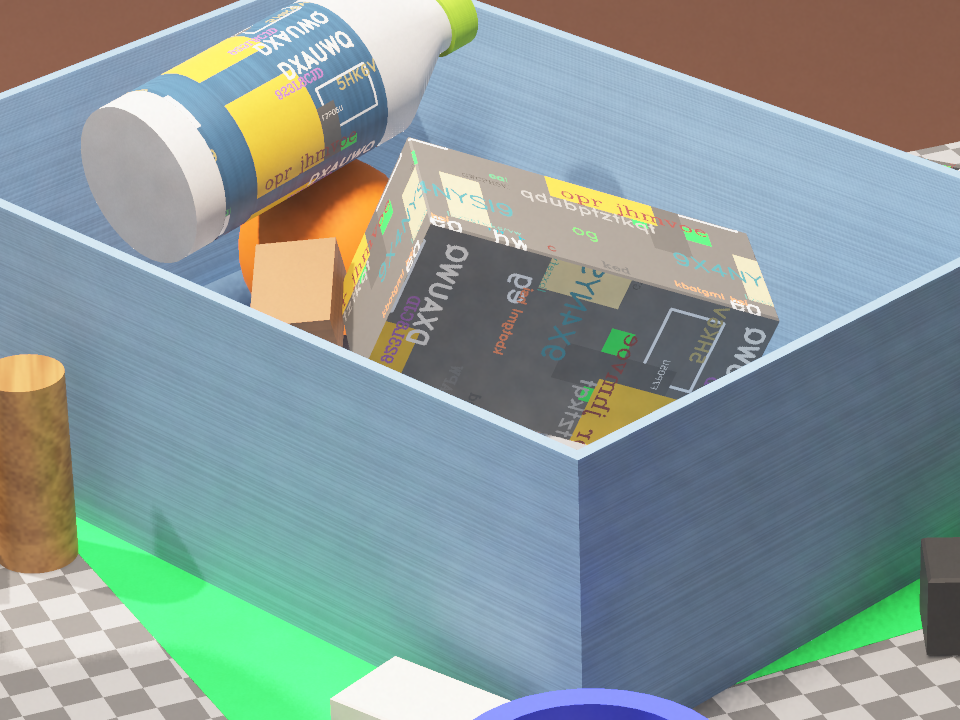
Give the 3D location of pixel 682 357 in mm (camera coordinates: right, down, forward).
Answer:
(74, -1, 1616)

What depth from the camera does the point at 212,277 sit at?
1.840m

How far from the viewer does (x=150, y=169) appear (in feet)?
5.433

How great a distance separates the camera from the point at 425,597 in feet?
5.016

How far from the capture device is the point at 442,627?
1528mm

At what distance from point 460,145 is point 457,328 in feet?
0.824

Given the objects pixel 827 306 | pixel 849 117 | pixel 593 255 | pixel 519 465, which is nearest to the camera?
pixel 519 465

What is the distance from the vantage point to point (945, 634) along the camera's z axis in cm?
155.5

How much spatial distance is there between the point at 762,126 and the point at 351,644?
0.279 meters

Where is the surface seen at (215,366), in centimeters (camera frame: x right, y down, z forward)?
(-9.5, 0.2, 157.1)

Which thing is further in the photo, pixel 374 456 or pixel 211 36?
pixel 211 36

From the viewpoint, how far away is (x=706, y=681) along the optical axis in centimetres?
153.4

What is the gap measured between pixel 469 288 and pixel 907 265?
186 mm

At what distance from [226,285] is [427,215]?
27.9cm

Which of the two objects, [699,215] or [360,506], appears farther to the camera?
[699,215]

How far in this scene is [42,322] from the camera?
5.381ft

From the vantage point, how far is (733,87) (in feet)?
11.720
